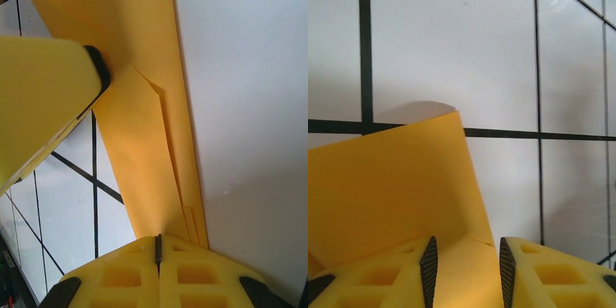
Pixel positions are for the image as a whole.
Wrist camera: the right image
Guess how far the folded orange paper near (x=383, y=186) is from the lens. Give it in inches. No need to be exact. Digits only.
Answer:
3
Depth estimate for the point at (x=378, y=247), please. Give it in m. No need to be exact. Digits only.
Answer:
0.08
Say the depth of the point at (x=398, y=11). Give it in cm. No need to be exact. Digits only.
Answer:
9
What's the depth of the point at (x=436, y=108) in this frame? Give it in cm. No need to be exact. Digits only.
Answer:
10
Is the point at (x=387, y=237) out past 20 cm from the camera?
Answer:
no
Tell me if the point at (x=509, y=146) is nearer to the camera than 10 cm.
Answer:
no
